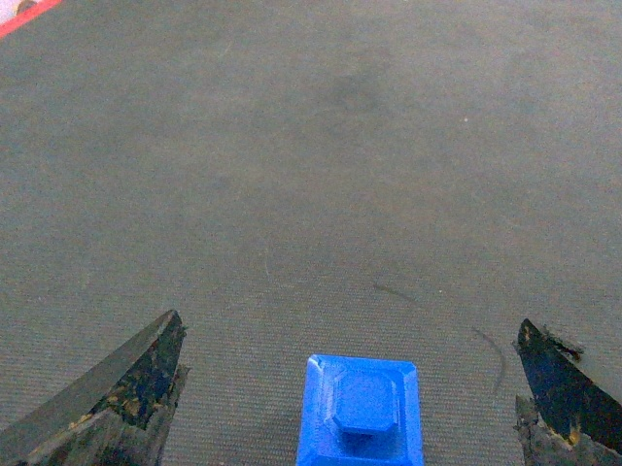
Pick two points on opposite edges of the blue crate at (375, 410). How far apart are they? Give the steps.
Actual span ≈ 4.4 cm
Edge pixels: (302, 410), (419, 410)
Span in the image = 419 - 302 = 117 px
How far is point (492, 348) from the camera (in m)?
0.24
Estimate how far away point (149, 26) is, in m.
0.63
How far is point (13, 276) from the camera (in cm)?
28.2
